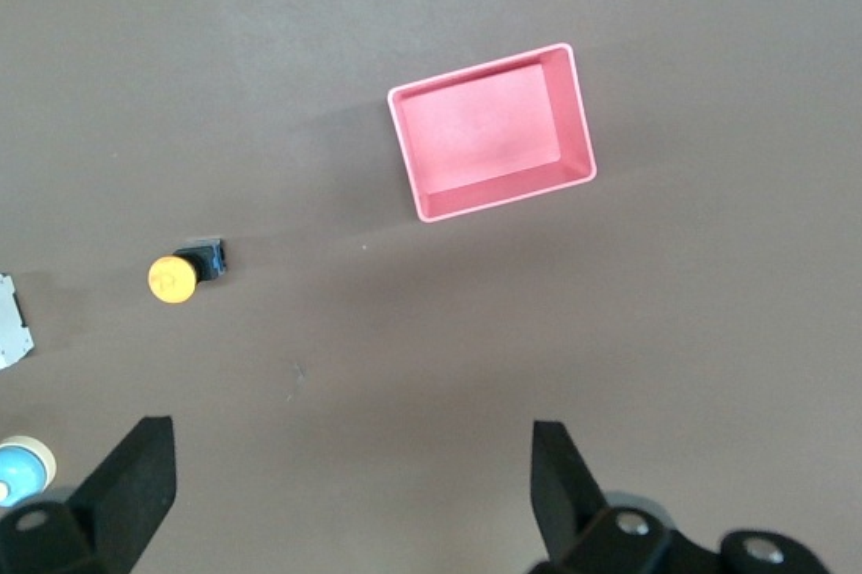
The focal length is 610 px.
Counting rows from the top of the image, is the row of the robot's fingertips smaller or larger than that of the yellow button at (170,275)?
larger
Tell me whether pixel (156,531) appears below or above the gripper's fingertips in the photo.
below
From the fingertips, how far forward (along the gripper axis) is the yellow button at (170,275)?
30.6 cm
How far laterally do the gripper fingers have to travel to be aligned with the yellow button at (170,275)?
16.4 cm to the left
